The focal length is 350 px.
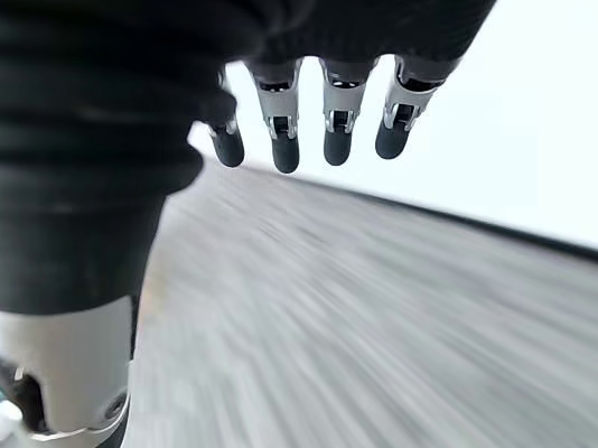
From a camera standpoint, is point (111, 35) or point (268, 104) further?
point (268, 104)

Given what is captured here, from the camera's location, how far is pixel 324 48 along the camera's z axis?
0.238ft

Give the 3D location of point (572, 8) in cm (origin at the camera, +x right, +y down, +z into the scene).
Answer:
(34.1, -26.9, 47.7)

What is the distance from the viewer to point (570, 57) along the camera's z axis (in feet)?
1.70

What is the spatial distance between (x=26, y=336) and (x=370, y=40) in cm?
8.2

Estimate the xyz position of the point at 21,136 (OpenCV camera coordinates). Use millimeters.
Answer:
(-35, -11, 42)

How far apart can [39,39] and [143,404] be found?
137.7 cm

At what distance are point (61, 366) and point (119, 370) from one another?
19 millimetres

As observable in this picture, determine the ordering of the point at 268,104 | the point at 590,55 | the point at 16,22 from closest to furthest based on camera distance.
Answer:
the point at 16,22 → the point at 268,104 → the point at 590,55

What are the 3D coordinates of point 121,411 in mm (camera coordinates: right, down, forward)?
(-59, 63, 111)

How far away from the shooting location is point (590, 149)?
0.58 m

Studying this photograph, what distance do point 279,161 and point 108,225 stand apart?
0.14 meters

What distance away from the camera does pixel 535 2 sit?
0.50 metres

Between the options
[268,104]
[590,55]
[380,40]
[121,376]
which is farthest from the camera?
[590,55]

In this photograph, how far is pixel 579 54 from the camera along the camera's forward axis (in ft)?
1.67

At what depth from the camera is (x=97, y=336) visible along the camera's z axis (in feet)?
0.21

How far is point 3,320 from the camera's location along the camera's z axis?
0.180 ft

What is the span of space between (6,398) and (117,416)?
0.03 m

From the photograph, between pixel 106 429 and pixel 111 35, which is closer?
pixel 111 35

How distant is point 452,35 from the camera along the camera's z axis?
70 mm

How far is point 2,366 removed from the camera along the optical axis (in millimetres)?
82

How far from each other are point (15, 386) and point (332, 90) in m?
0.14
